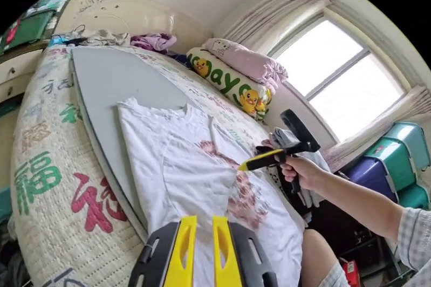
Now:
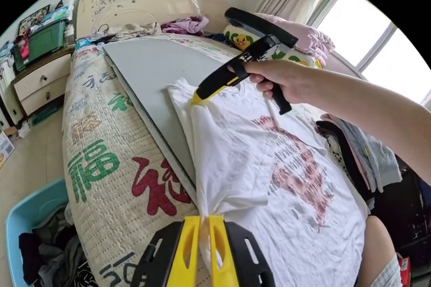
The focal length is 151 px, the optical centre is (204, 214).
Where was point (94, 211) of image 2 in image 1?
[35, 225]
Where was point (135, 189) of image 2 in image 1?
[74, 205]
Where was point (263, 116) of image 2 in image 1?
[204, 140]
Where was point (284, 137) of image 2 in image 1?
[221, 161]
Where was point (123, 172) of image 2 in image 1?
[64, 188]
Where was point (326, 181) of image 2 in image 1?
[260, 200]
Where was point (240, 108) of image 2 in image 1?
[183, 132]
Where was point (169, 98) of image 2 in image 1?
[117, 116]
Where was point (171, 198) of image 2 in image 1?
[108, 215]
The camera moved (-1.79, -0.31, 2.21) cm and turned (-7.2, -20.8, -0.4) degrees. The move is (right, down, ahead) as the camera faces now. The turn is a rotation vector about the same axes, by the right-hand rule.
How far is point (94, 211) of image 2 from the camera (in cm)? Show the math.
Same point in image 1: (35, 225)
Lens distortion: too large to triangulate
Depth by eye ≈ 21.5 cm
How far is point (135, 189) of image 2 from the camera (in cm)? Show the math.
Same point in image 1: (74, 205)
Lens distortion: too large to triangulate
Depth by eye ≈ 23.9 cm
